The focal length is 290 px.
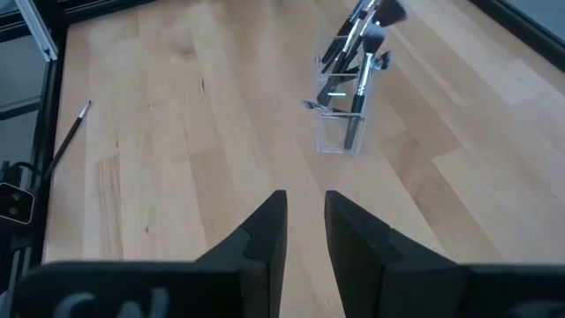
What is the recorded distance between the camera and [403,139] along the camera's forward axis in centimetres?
35.8

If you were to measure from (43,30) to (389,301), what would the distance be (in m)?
0.766

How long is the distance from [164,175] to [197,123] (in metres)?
0.090

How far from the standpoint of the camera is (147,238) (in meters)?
0.333

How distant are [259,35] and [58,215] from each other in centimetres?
40.8

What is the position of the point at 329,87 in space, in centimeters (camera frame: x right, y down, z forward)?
(6.2, -9.4, 37.4)

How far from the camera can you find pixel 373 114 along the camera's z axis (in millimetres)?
386

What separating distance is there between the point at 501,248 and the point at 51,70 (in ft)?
2.415

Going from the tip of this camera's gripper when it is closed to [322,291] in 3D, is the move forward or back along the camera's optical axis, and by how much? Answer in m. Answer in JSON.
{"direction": "forward", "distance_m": 0.168}

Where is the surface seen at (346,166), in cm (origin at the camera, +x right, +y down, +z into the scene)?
(7.8, 0.8, 34.9)

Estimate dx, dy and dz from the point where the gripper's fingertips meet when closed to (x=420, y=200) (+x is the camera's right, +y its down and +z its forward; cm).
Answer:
(13.9, 2.6, 20.2)

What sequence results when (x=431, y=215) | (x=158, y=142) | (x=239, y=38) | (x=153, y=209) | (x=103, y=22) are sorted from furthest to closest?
(x=103, y=22), (x=239, y=38), (x=158, y=142), (x=153, y=209), (x=431, y=215)

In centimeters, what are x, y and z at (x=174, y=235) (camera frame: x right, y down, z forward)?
(-12.4, 8.7, 33.1)

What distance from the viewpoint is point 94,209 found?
363 mm

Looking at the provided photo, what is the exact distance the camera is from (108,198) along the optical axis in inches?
14.53

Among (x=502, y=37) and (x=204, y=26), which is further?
(x=204, y=26)

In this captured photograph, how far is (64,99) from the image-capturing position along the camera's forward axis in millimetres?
482

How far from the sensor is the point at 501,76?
1.279 feet

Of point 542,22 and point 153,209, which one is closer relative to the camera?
point 153,209

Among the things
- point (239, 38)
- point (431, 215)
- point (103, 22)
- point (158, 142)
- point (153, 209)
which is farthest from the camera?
point (103, 22)

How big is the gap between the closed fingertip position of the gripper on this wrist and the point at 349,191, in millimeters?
231

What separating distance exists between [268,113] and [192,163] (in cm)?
12.7

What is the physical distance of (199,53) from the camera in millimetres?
502

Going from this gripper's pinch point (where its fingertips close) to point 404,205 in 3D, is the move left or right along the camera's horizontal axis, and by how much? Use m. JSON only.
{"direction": "right", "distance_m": 0.122}

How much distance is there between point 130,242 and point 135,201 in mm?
52

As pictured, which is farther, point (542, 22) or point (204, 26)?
point (204, 26)

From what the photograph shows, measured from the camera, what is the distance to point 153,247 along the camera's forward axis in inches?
12.84
